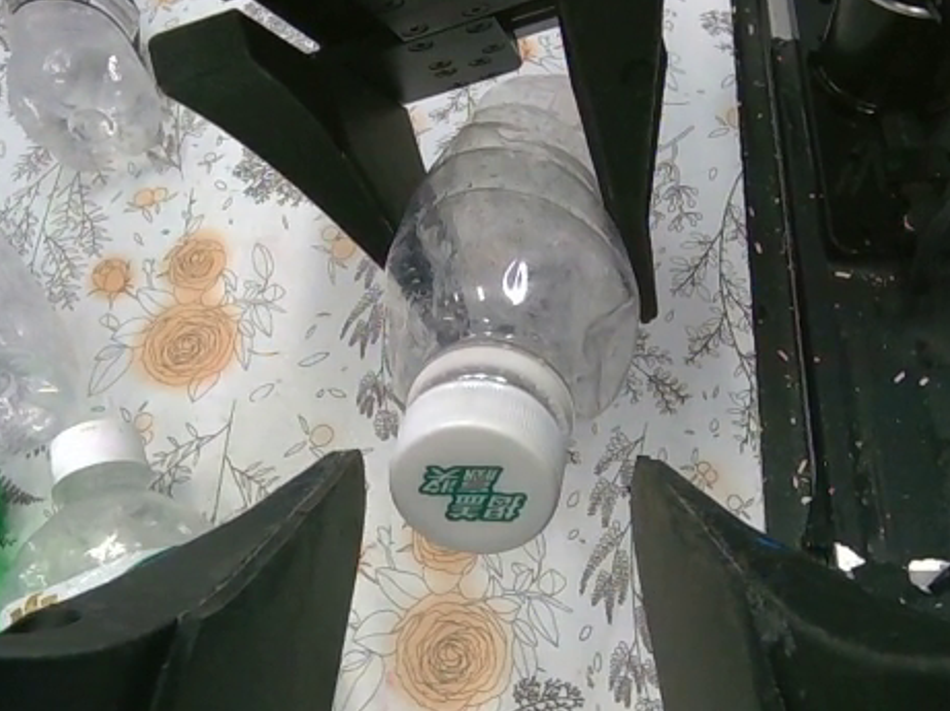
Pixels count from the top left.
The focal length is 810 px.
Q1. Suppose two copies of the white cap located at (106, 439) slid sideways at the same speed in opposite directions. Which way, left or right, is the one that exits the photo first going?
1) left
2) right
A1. 1

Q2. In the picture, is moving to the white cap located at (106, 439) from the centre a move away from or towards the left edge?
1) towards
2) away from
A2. 1

